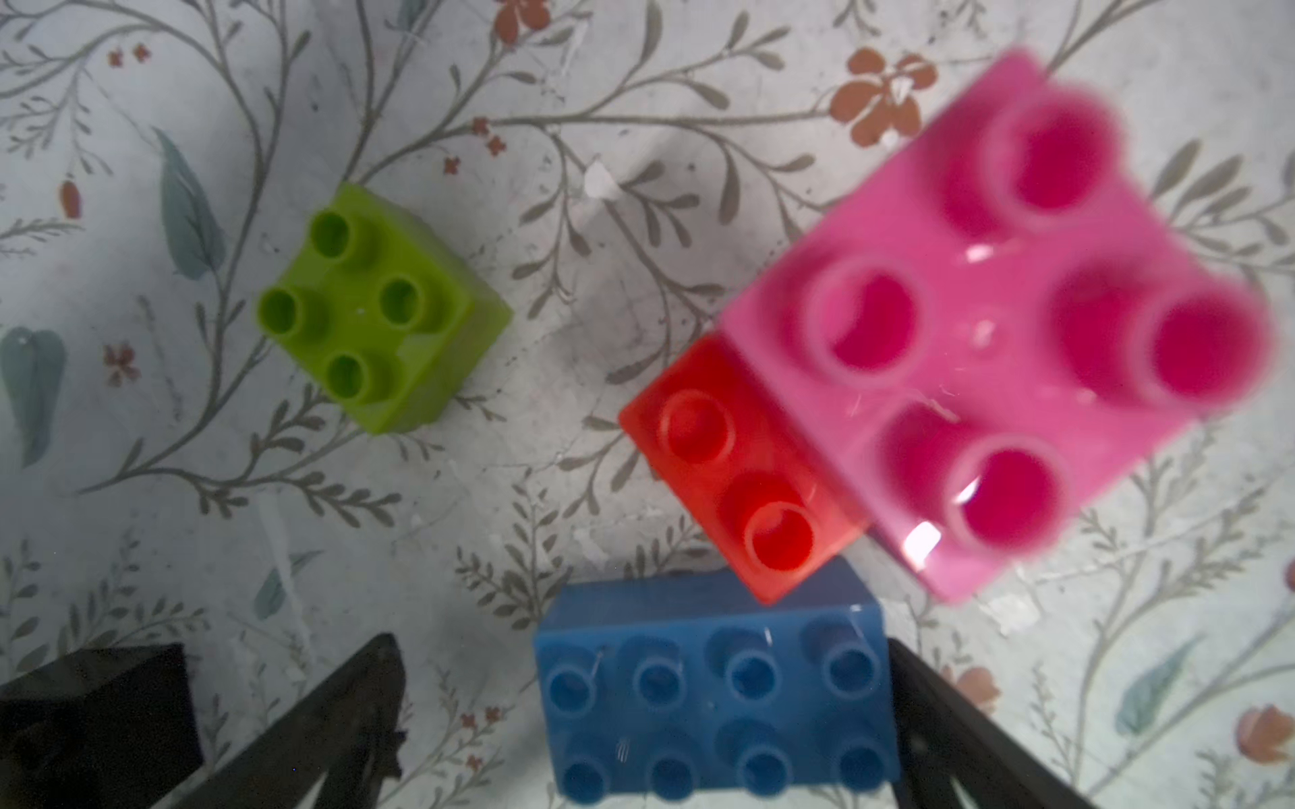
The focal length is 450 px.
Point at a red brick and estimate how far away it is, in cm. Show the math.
Pixel: (729, 483)
Edges: (663, 372), (819, 567)
Span in pixels = sqrt((819 - 663)**2 + (567 - 372)**2) = 250 px
Physical span ~ 3.0 cm
Distance = focal length * physical span / span in pixels = 450 * 3.0 / 250 = 5.4 cm
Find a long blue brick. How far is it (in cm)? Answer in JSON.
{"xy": [715, 693], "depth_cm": 8.1}
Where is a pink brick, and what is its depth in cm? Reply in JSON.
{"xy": [995, 329], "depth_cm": 3.7}
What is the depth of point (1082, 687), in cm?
9.4
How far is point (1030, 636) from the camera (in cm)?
9.4
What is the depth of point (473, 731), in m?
0.11
